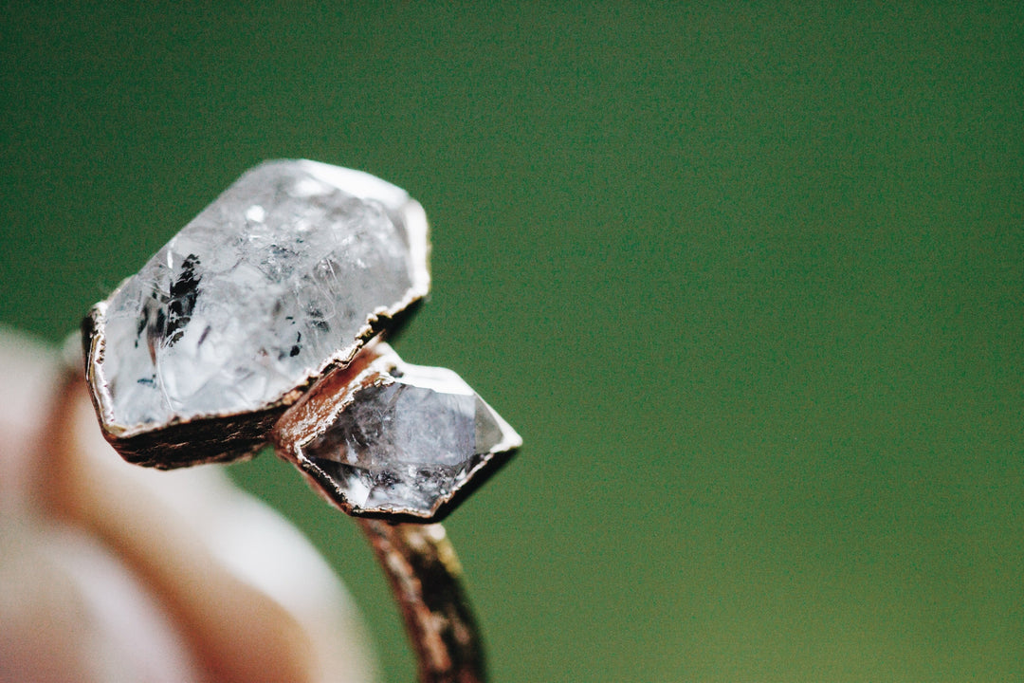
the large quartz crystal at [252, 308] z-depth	0.036 m
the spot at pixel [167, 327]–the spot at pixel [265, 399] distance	0.004 m
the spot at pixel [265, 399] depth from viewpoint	0.036 m
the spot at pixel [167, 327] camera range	0.036 m
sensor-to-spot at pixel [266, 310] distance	0.036 m
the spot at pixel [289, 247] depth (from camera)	0.037 m
